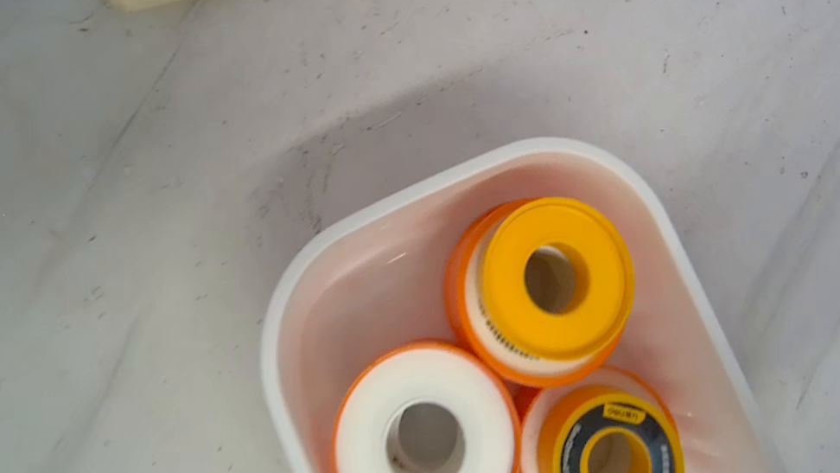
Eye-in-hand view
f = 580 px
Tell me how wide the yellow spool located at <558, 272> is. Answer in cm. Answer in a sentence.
I'd say 5.9 cm.

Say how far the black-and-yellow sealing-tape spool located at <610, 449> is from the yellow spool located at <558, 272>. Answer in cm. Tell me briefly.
approx 7.4 cm

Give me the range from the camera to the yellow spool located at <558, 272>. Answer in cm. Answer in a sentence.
The depth is 23.2 cm.

